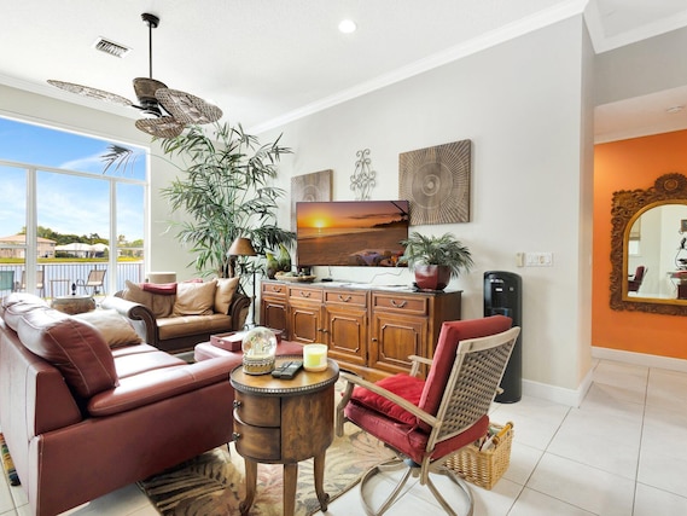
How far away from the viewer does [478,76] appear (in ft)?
11.2

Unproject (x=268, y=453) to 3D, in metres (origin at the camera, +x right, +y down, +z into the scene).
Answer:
(-0.31, 0.82, 1.51)

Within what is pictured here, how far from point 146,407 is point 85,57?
159 inches

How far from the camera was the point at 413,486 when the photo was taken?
1.92m

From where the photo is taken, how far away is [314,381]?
159 centimetres

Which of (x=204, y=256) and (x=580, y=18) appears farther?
(x=204, y=256)

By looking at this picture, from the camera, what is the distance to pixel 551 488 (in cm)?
187

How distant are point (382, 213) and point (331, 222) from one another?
0.68 m

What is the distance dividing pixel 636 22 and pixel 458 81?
155cm

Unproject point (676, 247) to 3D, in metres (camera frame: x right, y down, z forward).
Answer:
(3.69, -0.12, 3.78)

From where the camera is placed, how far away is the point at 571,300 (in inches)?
114

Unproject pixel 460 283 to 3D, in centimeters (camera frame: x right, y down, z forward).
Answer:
(118, 25, 353)

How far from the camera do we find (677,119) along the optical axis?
3.64m

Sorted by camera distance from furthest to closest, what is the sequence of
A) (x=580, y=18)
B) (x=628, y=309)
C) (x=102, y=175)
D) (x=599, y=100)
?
(x=102, y=175) > (x=628, y=309) > (x=599, y=100) > (x=580, y=18)

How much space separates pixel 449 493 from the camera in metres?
1.84

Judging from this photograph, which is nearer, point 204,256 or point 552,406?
point 552,406

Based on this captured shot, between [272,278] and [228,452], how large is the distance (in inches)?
110

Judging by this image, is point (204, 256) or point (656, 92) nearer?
point (656, 92)

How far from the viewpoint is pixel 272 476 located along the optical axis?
2.00 meters

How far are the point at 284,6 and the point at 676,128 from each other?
4.27 metres

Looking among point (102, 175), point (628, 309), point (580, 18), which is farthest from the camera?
point (102, 175)

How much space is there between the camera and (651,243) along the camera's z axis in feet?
12.9

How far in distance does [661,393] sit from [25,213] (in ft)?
23.9
